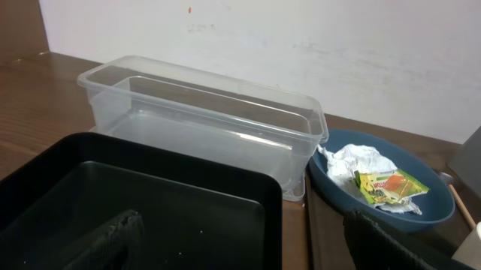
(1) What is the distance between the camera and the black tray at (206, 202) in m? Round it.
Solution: Close to 0.30 m.
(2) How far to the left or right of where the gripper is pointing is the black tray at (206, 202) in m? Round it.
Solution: 0.04 m left, more or less.
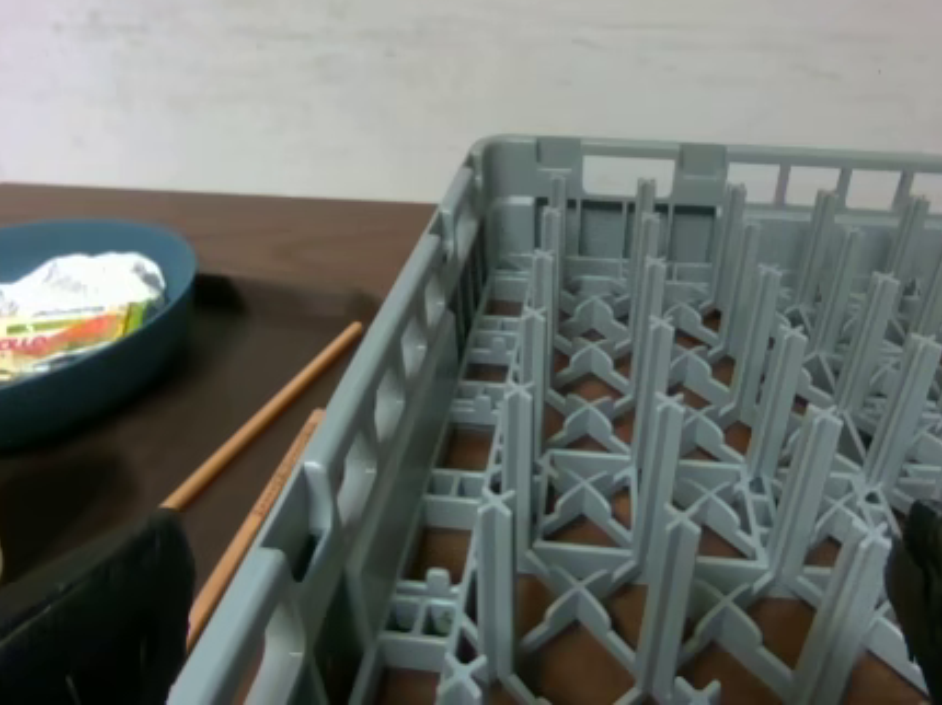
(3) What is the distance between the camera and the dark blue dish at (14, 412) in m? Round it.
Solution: Close to 0.32 m.
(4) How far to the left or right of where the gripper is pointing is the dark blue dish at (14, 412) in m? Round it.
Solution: 0.24 m left, more or less.
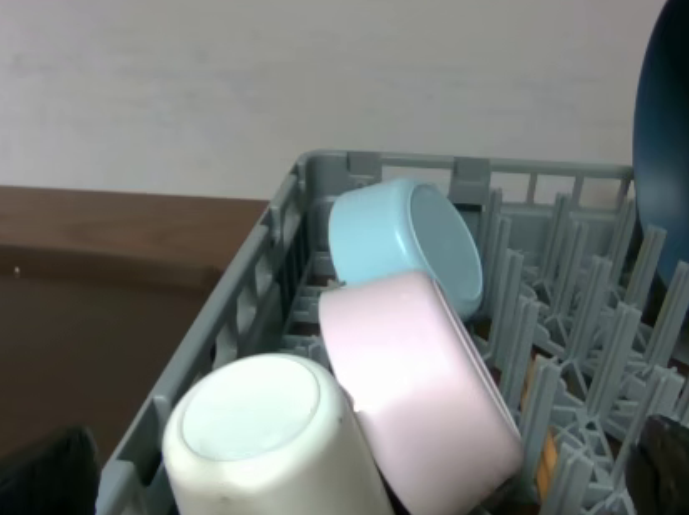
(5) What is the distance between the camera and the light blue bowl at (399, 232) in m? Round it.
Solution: Close to 0.32 m.
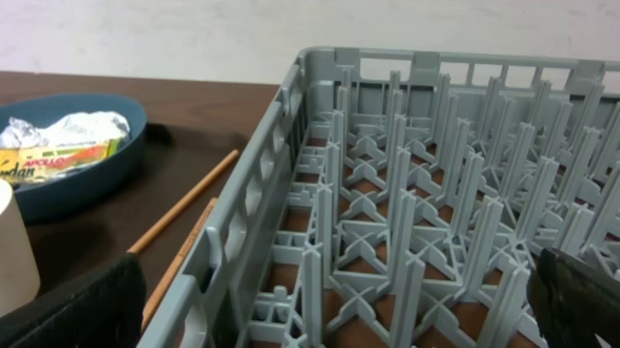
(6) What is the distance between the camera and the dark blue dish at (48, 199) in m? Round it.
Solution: Close to 0.32 m.
